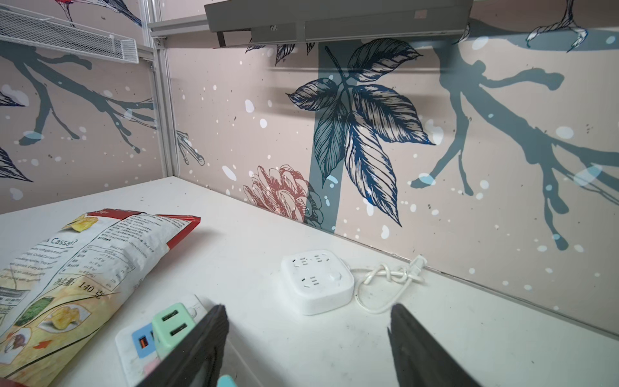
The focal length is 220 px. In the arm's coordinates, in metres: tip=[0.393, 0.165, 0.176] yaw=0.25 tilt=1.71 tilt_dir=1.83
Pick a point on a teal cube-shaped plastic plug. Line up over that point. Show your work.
Teal cube-shaped plastic plug: pixel (172, 321)
Going straight down, the gripper lands: below the image
Gap right in the image ≈ -0.105 m
Gap up in the image ≈ 0.072 m
Image right, in the arm's axes = (cos(yaw), sin(yaw)) = (cos(0.25), sin(0.25)) = (0.969, 0.247)
Image up, in the arm's axes = (-sin(yaw), cos(yaw)) = (-0.247, 0.969)
Move = gap right × image right + gap up × image up = -0.105 × (0.969, 0.247) + 0.072 × (-0.247, 0.969) = (-0.120, 0.044) m
Goal = tip + move = (0.393, 0.165) + (-0.120, 0.044) = (0.273, 0.209) m
Length of the move = √((-0.120)² + 0.044²) = 0.128 m
Already lined up (within 0.02 m)? 0.128 ≥ 0.02, so no
